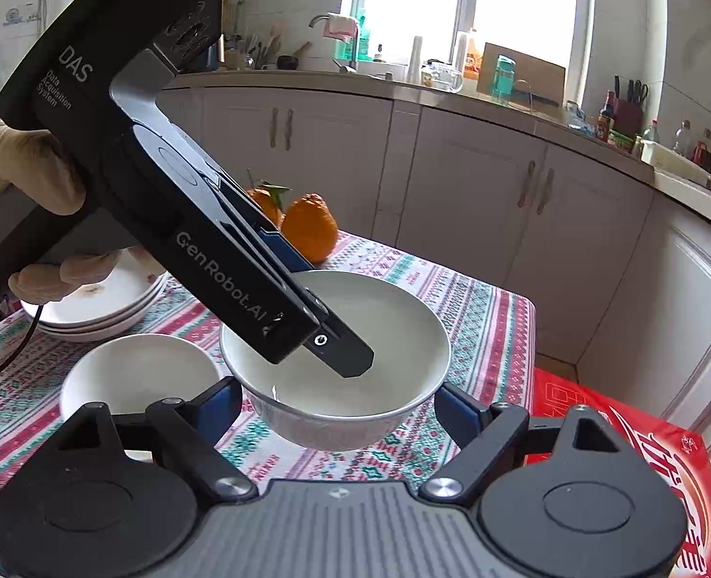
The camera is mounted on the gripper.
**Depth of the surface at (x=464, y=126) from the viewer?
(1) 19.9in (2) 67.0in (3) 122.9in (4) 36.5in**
4

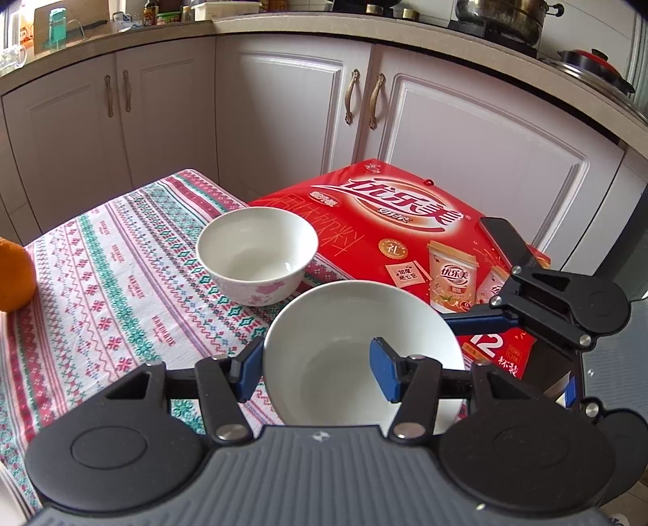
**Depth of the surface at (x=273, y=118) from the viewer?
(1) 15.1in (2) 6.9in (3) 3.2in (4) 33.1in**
4

